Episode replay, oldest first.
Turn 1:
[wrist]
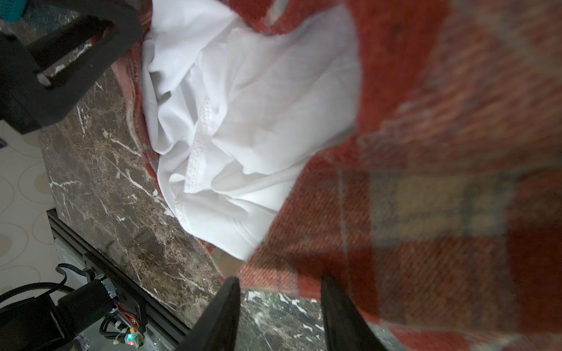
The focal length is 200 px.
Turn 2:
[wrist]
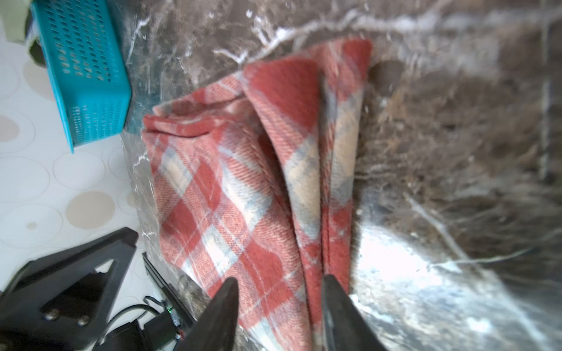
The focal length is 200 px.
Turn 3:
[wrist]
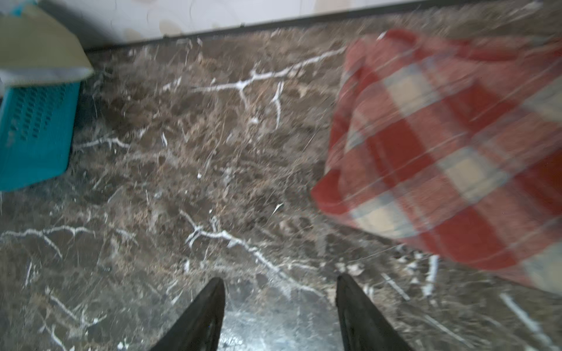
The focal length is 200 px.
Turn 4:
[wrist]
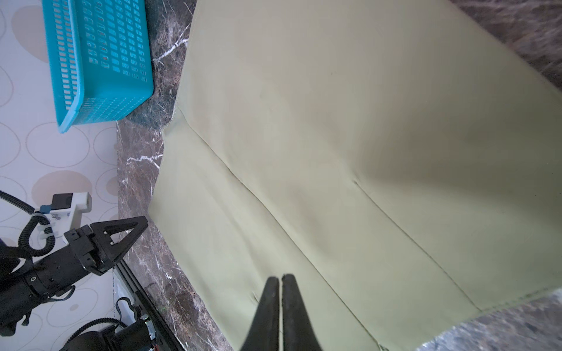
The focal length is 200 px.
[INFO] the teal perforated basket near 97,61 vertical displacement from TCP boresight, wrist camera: 3.8 in up
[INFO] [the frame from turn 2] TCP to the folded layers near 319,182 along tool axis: 1.2 in
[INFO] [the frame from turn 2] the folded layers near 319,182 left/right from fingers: 0.9 in right
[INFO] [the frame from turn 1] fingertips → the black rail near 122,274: 15.9 in
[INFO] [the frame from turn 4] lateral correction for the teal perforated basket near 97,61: left
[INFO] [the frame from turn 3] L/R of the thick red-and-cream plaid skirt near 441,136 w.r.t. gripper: right
